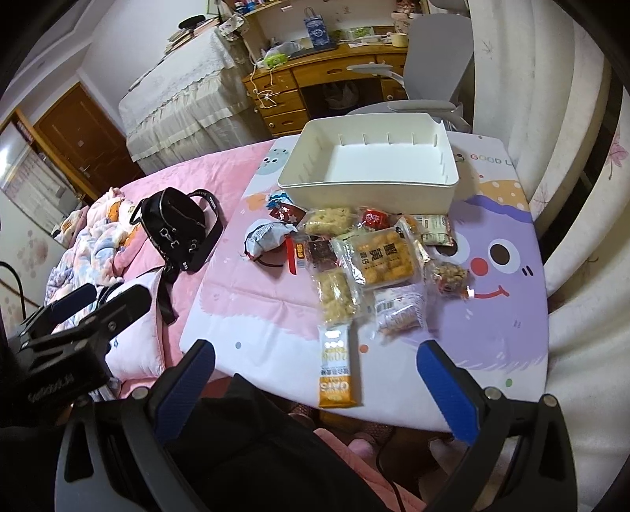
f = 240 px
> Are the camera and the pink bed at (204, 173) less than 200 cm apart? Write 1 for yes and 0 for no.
1
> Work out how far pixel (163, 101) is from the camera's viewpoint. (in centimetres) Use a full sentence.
Relative to the camera, pixel (163, 101) sits at a depth of 127 cm.
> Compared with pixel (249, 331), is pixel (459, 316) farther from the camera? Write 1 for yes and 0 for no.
0
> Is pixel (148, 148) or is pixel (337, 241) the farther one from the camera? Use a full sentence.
Of pixel (148, 148) and pixel (337, 241), the more remote from the camera is pixel (148, 148).
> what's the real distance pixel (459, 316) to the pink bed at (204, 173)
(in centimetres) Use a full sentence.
As the crow flies, pixel (459, 316) to the pink bed at (204, 173) is 110 cm.
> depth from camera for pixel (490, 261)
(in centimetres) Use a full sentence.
The camera's distance to pixel (490, 261) comes out to 32 cm.
